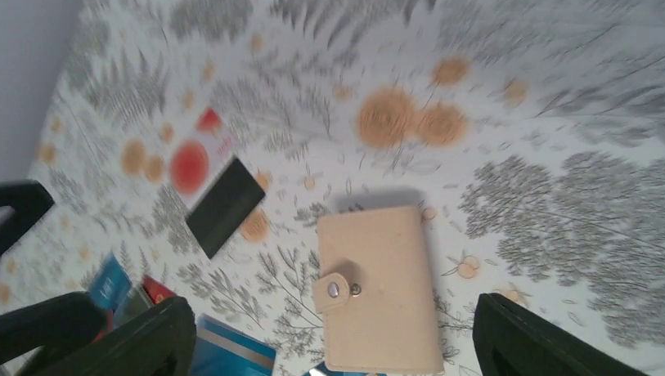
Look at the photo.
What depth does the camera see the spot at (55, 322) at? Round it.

~11 cm

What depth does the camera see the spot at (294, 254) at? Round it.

~28 cm

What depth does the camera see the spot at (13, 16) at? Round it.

~44 cm

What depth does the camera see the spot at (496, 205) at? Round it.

~22 cm

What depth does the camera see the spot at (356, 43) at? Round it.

~28 cm

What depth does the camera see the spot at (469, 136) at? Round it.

~24 cm

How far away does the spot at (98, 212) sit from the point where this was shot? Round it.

~41 cm

